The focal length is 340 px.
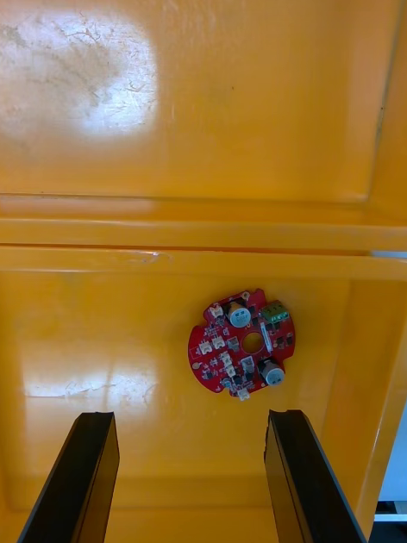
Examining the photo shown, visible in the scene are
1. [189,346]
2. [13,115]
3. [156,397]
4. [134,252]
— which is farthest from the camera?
[156,397]

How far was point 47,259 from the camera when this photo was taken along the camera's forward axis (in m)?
0.189

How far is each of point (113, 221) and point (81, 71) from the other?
4.38 inches

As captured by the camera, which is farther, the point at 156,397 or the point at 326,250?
the point at 156,397

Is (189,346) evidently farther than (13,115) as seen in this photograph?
Yes

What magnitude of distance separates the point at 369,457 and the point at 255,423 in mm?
97

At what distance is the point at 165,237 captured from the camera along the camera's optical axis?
189 mm

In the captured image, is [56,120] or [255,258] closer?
[255,258]

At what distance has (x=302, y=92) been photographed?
228 millimetres

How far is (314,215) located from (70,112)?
0.577ft

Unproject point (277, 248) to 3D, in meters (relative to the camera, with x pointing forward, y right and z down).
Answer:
(0.197, 0.042, -0.013)

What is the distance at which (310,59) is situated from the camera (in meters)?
0.221

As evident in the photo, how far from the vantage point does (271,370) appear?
0.274 meters

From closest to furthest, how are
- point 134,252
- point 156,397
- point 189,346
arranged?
1. point 134,252
2. point 189,346
3. point 156,397

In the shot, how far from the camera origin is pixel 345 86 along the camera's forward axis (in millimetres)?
228

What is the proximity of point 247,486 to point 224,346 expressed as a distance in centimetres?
17.2

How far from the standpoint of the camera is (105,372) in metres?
0.288

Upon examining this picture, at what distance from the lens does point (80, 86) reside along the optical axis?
0.217 metres

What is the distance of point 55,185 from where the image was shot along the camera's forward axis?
236 millimetres

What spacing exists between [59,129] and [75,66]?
0.041 m

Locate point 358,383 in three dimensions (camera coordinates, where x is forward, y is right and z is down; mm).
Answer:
(270, 121, 88)

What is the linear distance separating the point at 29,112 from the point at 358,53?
0.223 m

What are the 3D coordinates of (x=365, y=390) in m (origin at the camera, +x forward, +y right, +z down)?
(0.260, 0.122, 0.090)
